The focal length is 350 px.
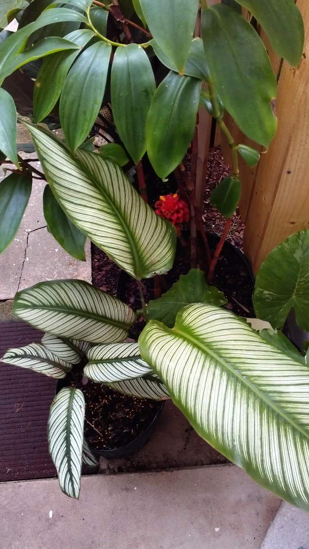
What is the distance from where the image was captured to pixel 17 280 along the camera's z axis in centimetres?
146

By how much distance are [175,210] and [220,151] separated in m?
0.68

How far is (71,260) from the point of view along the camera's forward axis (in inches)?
57.9

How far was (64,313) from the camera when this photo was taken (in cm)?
75

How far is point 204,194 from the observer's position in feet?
4.35

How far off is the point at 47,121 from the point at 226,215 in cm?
51

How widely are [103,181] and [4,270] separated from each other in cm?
103

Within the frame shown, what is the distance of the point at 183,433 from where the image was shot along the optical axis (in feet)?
3.69

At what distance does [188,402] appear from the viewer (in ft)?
1.57

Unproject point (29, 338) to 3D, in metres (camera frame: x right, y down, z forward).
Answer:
(-0.47, 0.24, 1.32)

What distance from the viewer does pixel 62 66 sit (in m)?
0.51

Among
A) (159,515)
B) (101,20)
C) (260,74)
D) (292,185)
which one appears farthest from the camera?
(159,515)

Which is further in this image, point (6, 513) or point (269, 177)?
point (6, 513)

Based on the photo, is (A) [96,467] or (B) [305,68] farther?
(A) [96,467]

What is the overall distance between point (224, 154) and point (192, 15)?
1011 mm

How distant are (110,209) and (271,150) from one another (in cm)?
43

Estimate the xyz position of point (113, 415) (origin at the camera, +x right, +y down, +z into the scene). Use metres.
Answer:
(-0.12, 0.40, 1.00)

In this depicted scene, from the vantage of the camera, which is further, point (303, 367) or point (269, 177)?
point (269, 177)

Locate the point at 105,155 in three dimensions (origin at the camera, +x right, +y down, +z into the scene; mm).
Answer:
(-105, -254, 751)

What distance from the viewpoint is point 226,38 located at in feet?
1.46

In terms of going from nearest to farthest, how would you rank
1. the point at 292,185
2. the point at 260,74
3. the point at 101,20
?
the point at 260,74, the point at 101,20, the point at 292,185

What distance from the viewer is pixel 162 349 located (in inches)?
21.9

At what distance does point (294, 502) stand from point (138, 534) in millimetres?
788
